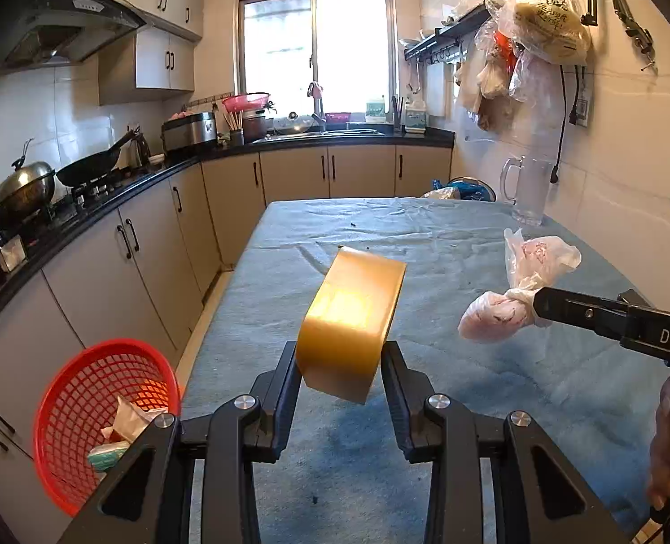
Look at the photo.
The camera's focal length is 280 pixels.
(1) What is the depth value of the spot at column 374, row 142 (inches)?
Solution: 52.9
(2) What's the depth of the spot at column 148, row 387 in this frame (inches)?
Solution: 10.0
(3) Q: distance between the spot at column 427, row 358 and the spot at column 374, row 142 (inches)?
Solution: 53.7
